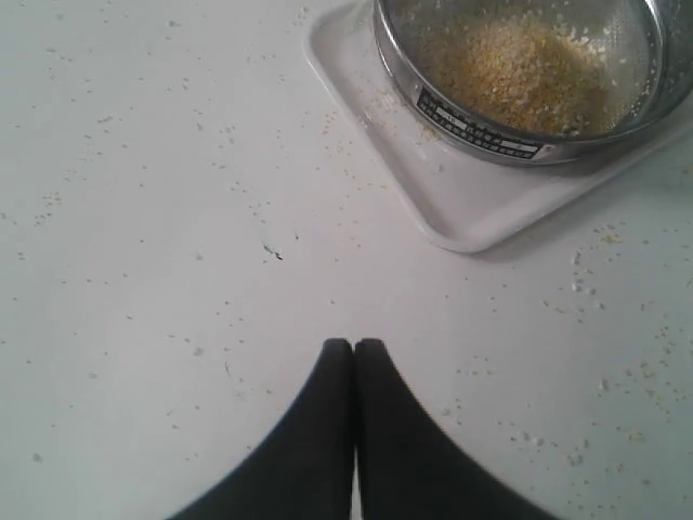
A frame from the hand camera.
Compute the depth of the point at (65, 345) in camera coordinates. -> 28.4 centimeters
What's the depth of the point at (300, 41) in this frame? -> 36.1 centimeters
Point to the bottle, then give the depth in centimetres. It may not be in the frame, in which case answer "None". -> None
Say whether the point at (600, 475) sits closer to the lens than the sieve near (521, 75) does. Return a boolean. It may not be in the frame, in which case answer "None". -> true
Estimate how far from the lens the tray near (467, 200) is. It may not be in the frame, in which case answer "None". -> 32.5 centimeters
